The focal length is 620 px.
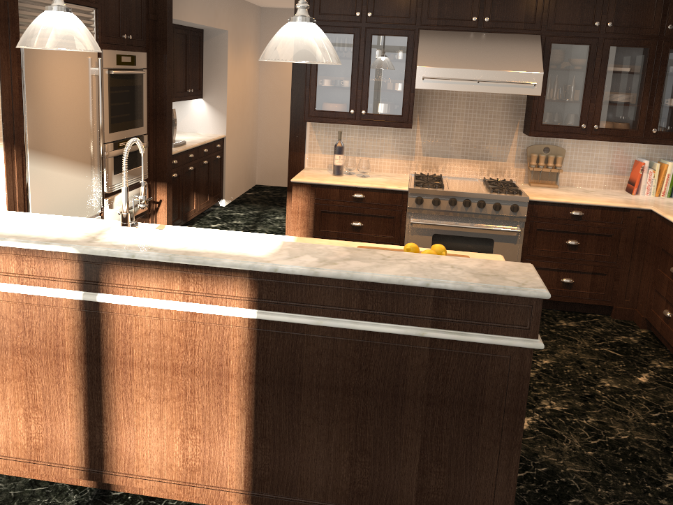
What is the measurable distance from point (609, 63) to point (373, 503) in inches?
149

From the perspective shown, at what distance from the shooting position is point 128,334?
2410mm

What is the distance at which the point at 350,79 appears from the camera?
494 cm

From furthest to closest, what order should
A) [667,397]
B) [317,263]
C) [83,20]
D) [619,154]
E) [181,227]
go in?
[619,154] → [83,20] → [667,397] → [181,227] → [317,263]

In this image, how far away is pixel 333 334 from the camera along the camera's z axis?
2288 millimetres

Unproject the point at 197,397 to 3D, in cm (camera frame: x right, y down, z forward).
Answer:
(-54, 55, 244)

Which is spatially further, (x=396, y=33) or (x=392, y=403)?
(x=396, y=33)

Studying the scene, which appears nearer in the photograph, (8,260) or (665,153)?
(8,260)

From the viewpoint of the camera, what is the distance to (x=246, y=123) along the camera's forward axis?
8358 millimetres

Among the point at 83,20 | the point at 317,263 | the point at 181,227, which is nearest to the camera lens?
the point at 317,263

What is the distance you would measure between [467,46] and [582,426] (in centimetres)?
280

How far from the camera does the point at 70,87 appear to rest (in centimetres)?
410

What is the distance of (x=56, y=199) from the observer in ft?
13.5

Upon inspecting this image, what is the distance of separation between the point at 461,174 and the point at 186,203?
2.95 meters

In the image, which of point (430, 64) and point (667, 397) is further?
point (430, 64)

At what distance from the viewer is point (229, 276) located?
7.47 ft

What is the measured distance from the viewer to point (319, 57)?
7.10 ft

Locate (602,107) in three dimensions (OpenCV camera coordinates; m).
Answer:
(2.08, -1.13, 4.75)

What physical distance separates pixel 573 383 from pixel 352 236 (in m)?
1.96

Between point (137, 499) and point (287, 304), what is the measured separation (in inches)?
44.1

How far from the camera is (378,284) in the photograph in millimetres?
2209

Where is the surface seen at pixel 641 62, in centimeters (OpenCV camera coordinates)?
(234, -145, 462)

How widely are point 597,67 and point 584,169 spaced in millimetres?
896
